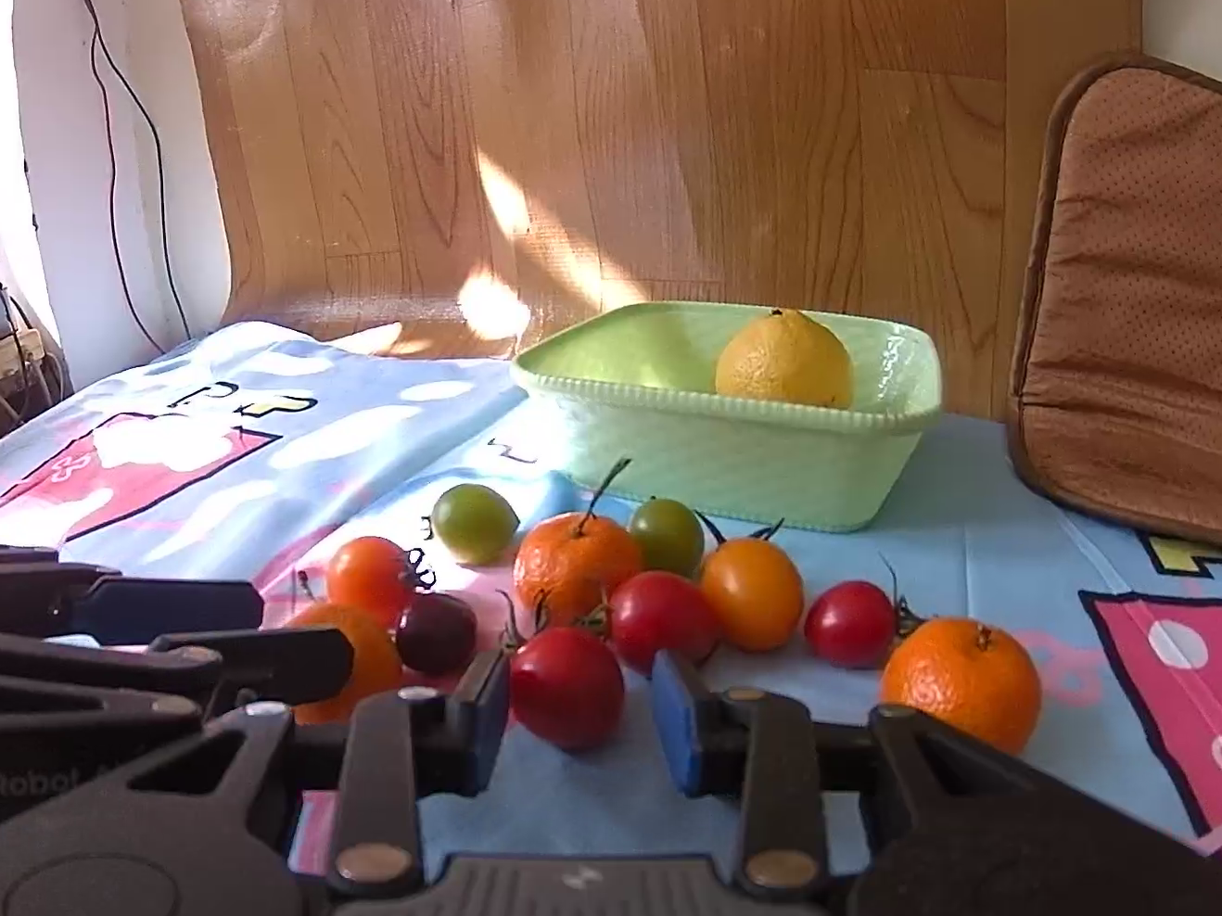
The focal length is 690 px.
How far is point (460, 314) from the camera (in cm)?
52.7
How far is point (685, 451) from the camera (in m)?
0.26
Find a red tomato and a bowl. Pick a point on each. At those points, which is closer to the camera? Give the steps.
Red tomato: at (566, 688), depth ≈ 16.4 cm
Bowl: at (733, 454), depth ≈ 24.5 cm
Comparison: 16.4 < 24.5
Closer to the camera: red tomato
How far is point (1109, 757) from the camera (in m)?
0.14
